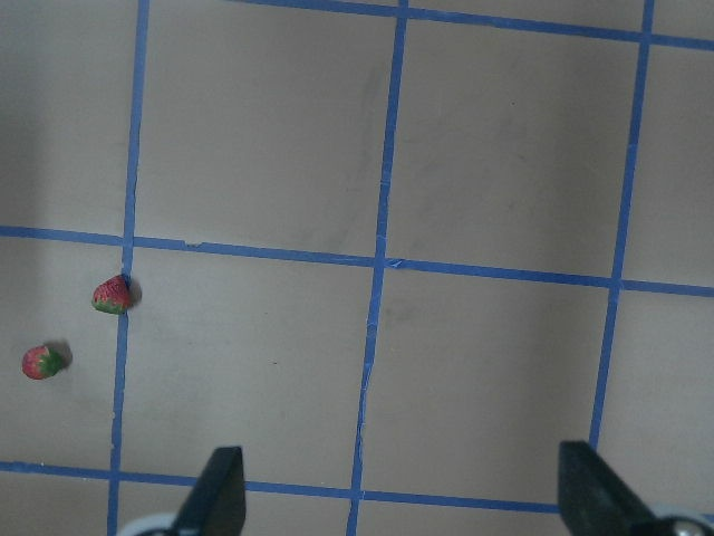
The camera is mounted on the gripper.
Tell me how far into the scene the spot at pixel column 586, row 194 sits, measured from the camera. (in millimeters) 505 mm
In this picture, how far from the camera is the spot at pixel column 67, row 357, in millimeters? 505 mm
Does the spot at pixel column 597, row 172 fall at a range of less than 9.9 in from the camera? no
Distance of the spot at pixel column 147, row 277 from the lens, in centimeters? 50.1 cm
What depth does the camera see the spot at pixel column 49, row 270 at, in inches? 19.6 in
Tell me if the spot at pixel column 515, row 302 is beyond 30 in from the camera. no
